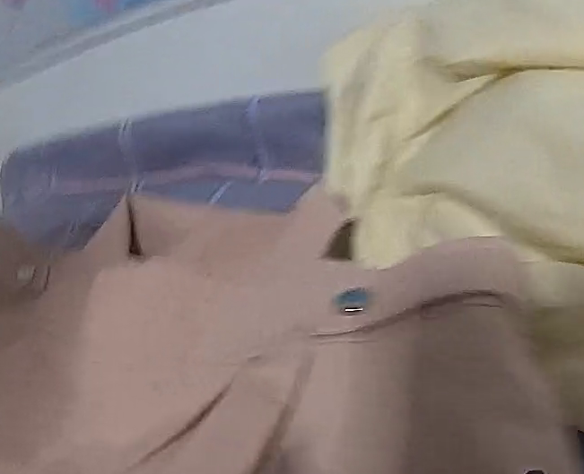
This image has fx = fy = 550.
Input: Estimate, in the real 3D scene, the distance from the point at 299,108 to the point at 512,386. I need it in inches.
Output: about 12.3 inches
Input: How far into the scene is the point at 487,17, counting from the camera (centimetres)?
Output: about 24.8 centimetres
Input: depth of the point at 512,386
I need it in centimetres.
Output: about 14.7 centimetres
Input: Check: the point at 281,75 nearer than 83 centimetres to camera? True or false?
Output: true
